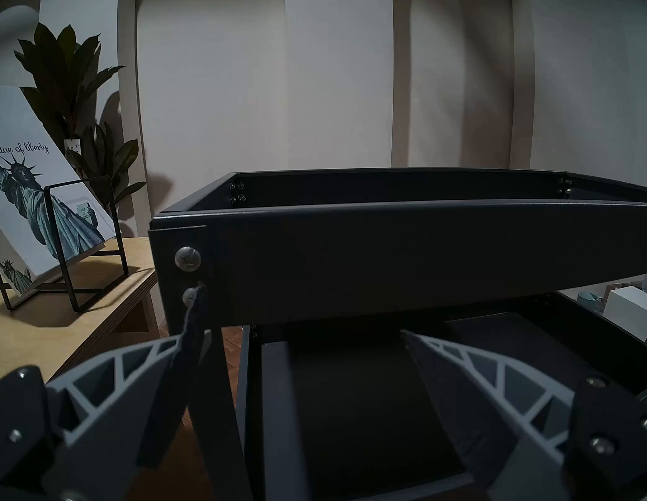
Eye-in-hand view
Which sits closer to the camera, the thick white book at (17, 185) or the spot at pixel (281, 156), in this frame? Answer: thick white book at (17, 185)
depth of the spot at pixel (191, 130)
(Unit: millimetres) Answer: 1518
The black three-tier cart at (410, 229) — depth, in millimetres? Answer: 152
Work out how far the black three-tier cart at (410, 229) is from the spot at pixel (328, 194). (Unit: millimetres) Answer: 347
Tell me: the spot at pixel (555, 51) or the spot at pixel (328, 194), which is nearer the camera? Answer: spot at pixel (328, 194)
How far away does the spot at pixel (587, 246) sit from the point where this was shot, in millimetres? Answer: 180
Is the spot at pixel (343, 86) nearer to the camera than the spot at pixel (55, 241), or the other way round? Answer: spot at pixel (55, 241)
